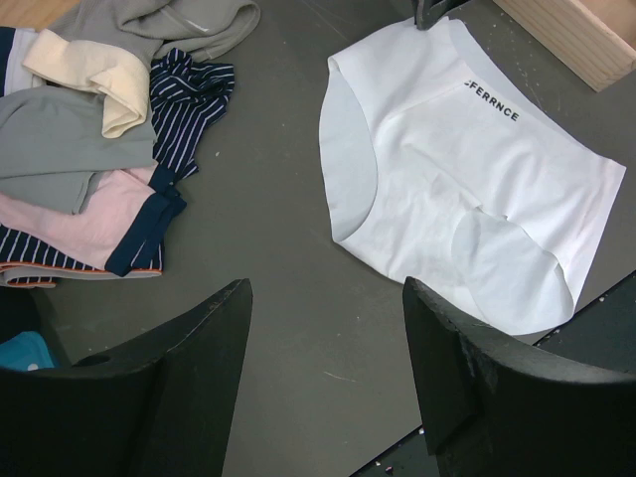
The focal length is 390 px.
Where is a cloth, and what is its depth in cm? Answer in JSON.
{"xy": [458, 189], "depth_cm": 35.0}
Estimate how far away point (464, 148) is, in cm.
35.7
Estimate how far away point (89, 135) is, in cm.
29.8
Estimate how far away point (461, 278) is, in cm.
34.0
